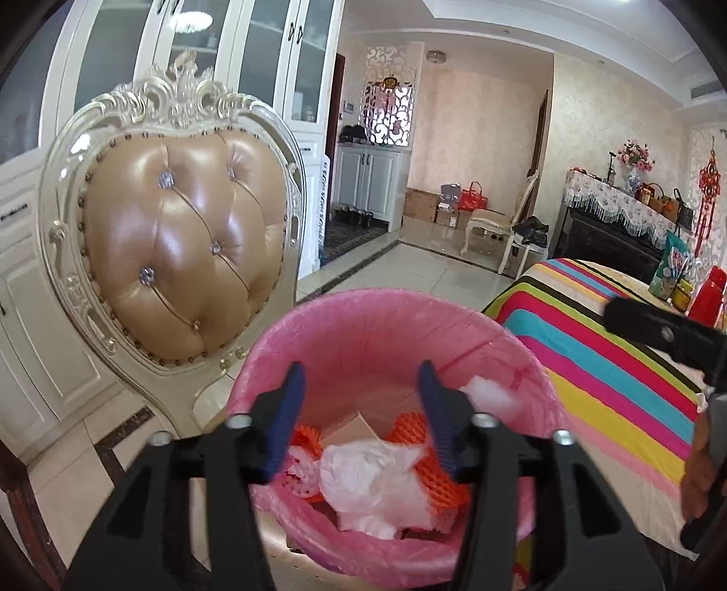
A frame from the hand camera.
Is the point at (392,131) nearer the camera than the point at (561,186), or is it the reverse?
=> The point at (561,186) sits closer.
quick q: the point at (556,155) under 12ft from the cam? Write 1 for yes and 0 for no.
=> 1
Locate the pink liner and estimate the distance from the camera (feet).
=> (376,328), 0.9ft
